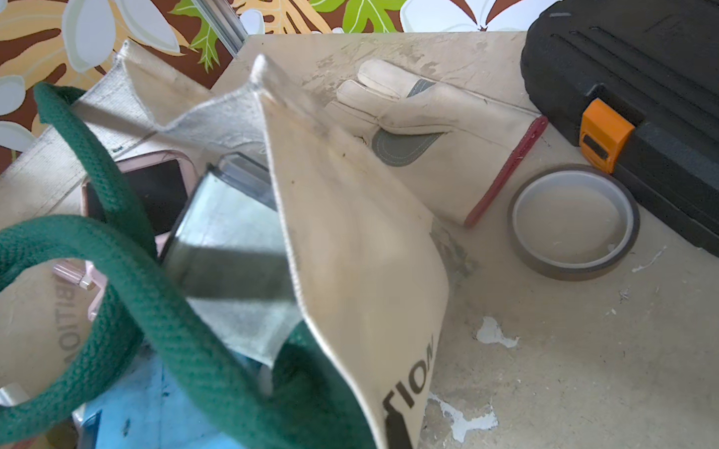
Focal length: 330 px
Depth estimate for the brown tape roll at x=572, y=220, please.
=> Around 10.6 inches.
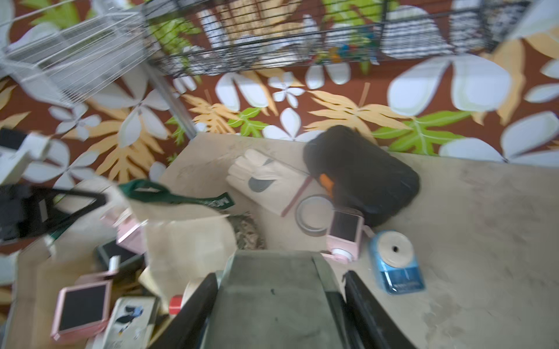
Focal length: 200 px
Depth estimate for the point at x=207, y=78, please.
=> Around 24.3 inches.
